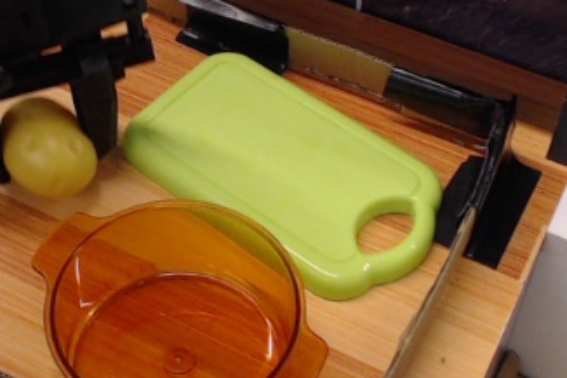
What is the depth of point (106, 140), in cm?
42.6
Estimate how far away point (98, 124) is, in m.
0.418
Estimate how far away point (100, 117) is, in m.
0.415
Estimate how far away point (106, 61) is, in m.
0.397
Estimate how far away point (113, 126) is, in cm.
42.1
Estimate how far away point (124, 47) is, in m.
0.406
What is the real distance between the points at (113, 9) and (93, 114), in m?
0.044
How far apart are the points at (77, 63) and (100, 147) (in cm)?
4.2
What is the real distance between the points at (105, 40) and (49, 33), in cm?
2.4
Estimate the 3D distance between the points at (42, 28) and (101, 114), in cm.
4.9
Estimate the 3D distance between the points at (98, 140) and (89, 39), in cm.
4.6
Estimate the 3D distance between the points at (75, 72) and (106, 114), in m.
0.024
